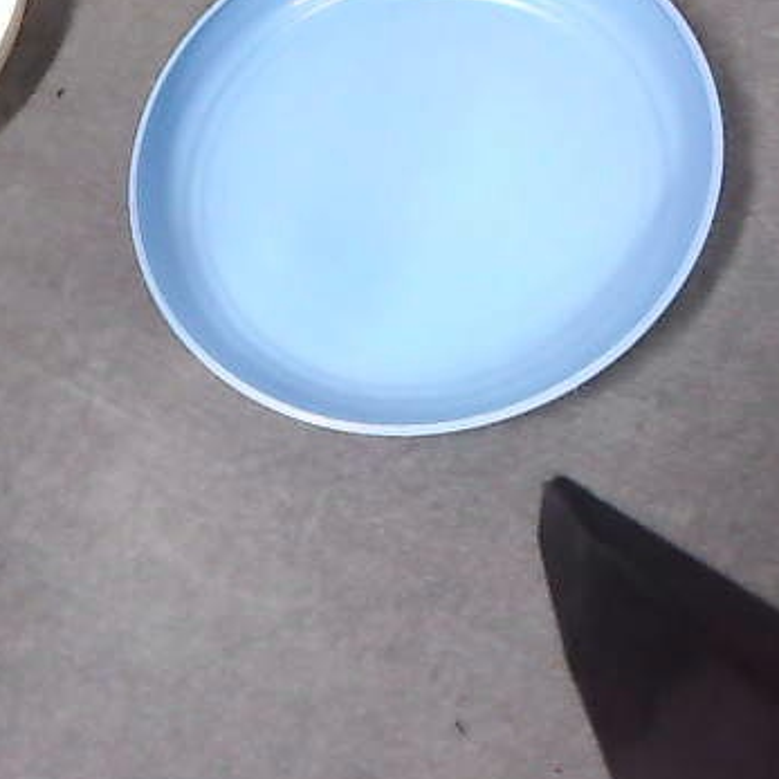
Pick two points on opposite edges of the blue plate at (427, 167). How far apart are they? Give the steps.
True span ≈ 19.6 cm
Edges: (131, 172), (719, 172)
Span in the image = 719 − 131 = 588 px
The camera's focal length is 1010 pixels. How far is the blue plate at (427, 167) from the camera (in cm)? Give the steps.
Depth = focal length × true span / span in the image = 1010 × 19.6 / 588 = 33.7 cm
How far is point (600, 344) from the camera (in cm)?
31.1
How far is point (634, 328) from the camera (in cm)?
30.6
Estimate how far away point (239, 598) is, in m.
0.329
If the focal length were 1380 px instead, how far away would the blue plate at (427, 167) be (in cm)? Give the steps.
Depth = focal length × true span / span in the image = 1380 × 19.6 / 588 = 46.0 cm
